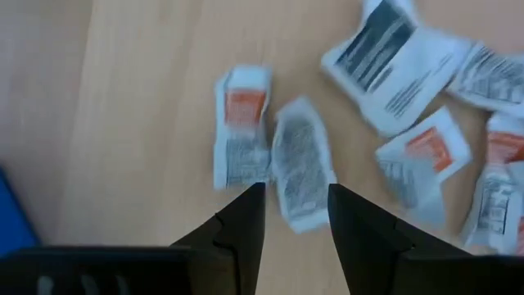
(1) Which way should the wrist camera pan, left or right, to bring the small packet at (x=391, y=66) to the middle of the image?
1. left 2. right
Solution: 2.
(2) In pixel coordinates where y counts downward from the top row, which of the small packet at (x=391, y=66) or the white packet at (x=300, y=154) has the smaller y value?
1. the small packet 2. the white packet
Solution: 1.
(3) Sweeping your gaze from the left side of the picture, which of the white packet at (x=300, y=154) or the small packet at (x=391, y=66) would you notice earlier?
1. the small packet 2. the white packet
Solution: 2.
